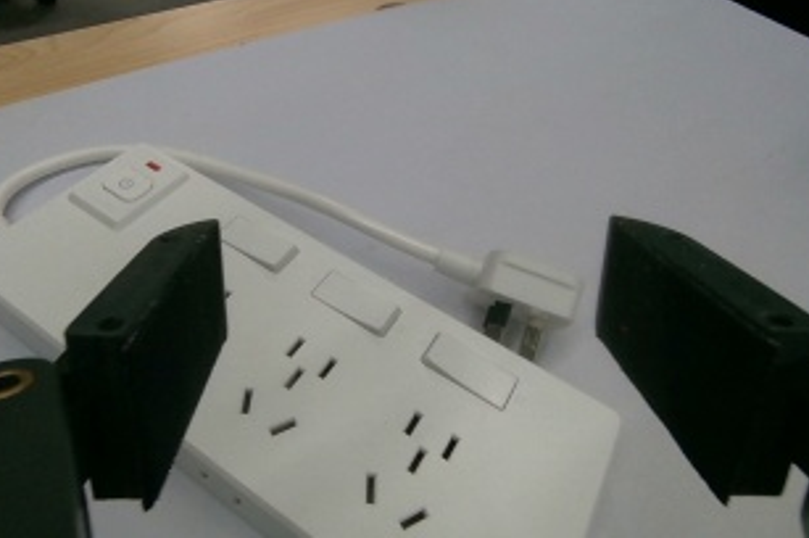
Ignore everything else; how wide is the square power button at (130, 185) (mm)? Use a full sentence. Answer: The estimated width of the square power button at (130, 185) is 36mm.
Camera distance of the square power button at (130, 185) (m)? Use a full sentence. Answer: The depth of the square power button at (130, 185) is 0.223m.
